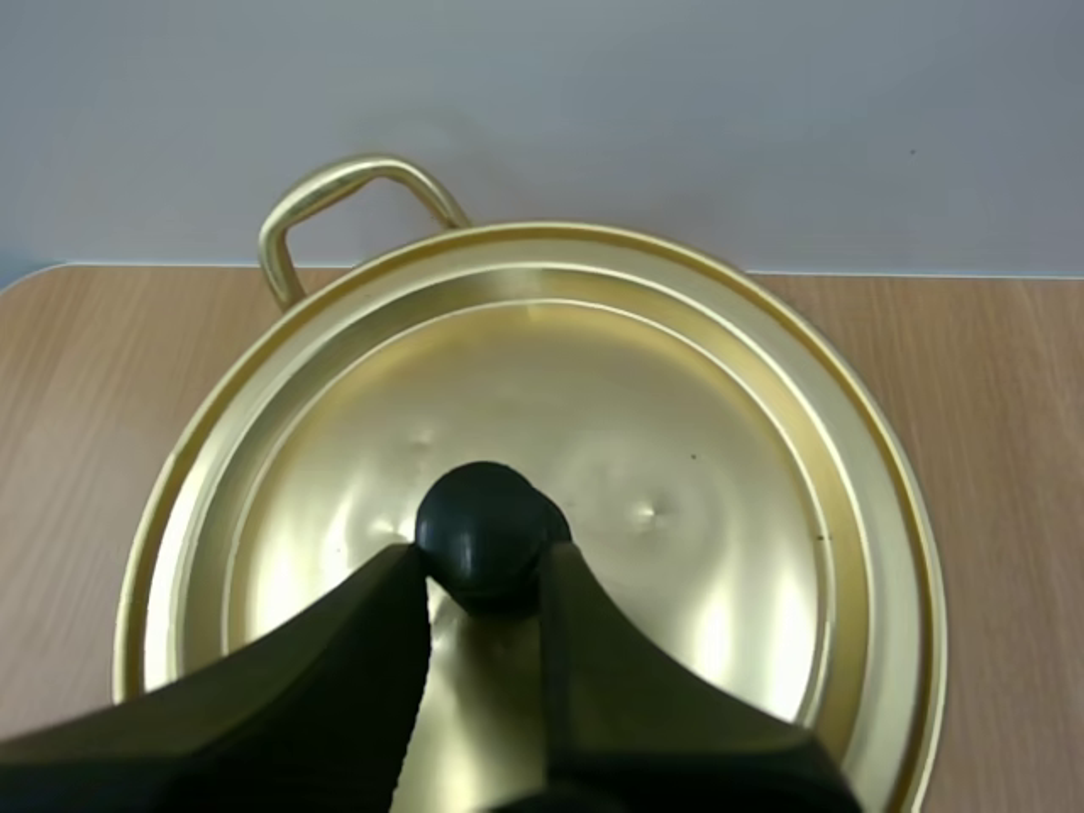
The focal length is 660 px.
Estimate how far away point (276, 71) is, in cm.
17.6
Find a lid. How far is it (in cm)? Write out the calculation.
Location: (729, 475)
Opposite edges: (193, 419), (928, 527)
Size in the image = sqrt((928 - 193)^2 + (527 - 419)^2) = 743 px
Actual size ≈ 16.4 cm
Distance = focal length * actual size / size in the image = 660 * 16.4 / 743 = 14.6 cm
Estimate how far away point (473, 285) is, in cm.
16.1
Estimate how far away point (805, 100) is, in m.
0.167
